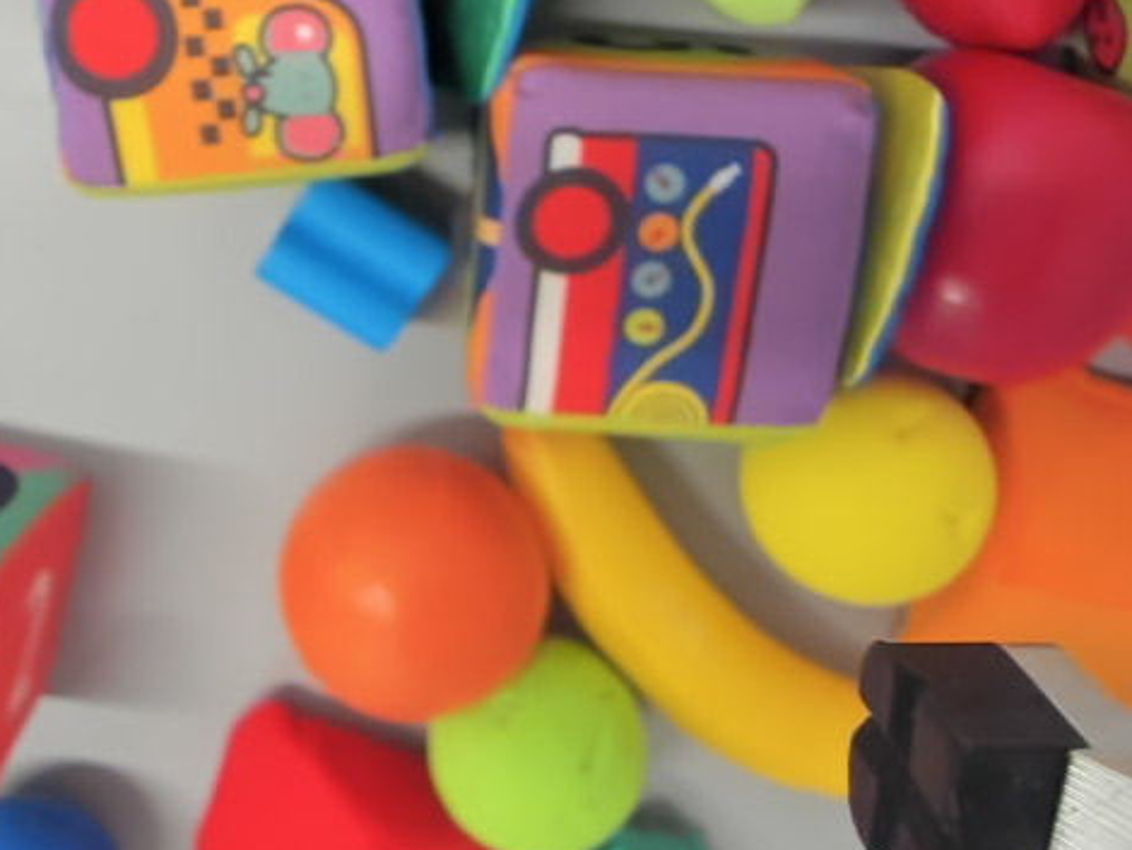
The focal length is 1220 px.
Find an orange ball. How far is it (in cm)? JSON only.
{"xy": [415, 559], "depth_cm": 29.9}
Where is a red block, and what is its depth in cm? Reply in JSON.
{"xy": [326, 824], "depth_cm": 34.6}
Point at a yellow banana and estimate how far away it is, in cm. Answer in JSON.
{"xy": [752, 701], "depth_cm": 33.8}
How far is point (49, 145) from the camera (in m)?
0.34
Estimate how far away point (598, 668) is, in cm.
34.3
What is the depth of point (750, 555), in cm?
36.4
